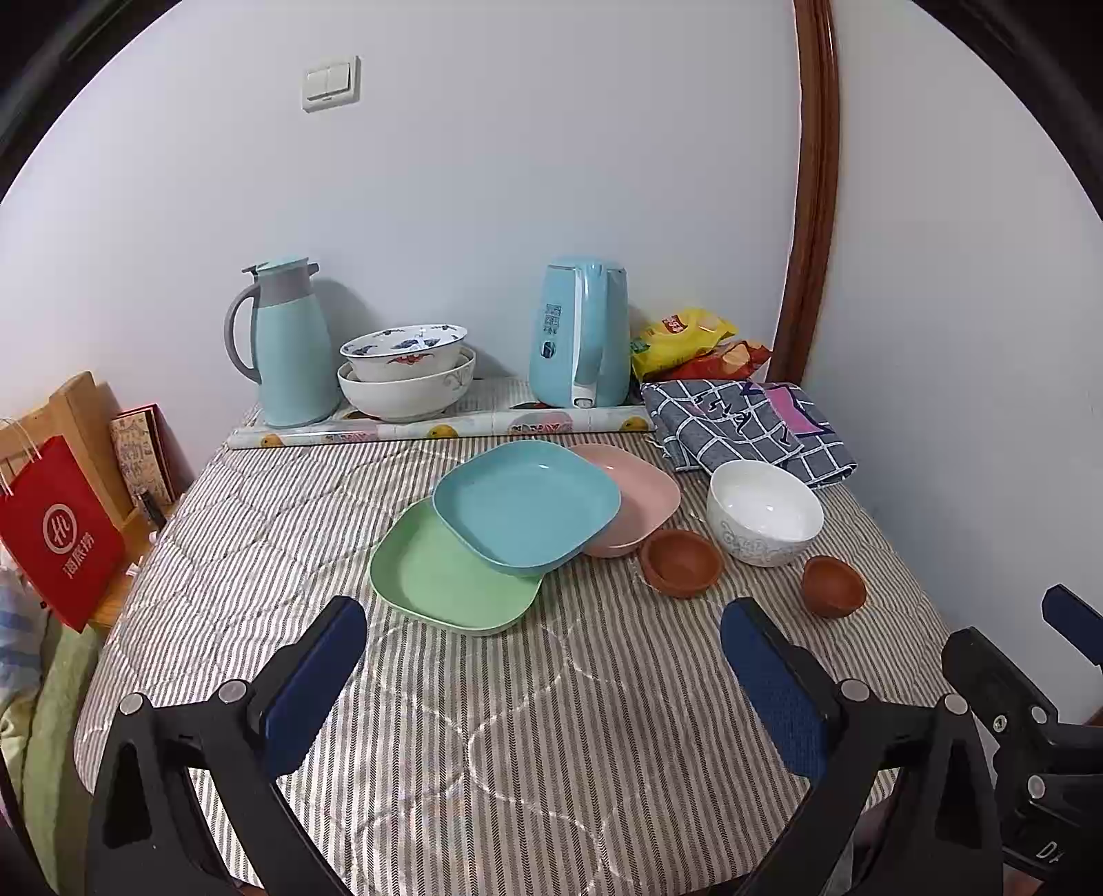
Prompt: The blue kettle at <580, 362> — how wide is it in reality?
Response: Around 5.1 inches.

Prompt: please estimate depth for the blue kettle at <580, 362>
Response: Around 19.3 inches.

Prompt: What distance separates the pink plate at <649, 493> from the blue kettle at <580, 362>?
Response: Around 6.9 inches.

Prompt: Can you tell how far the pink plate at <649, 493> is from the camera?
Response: Around 17.2 inches.

